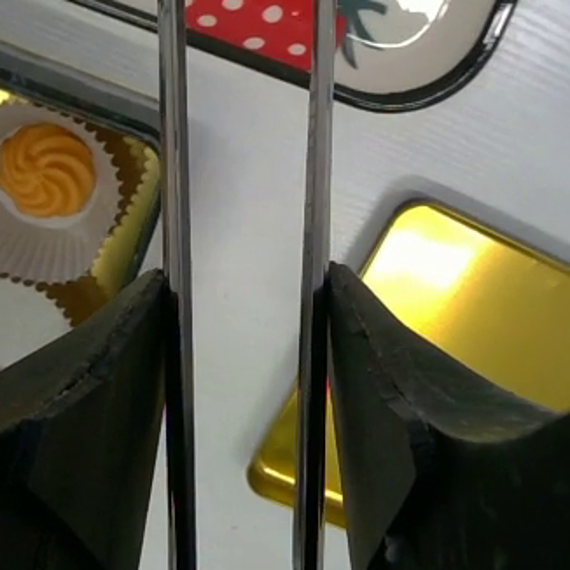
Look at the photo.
1. What's the approach distance from the fingertips to the gold tin @ (551, 334)? Give it in centimetres. Leave out the unit.
8
2. Checking alignment with the gold tin @ (551, 334): does the arm go left or right?
right
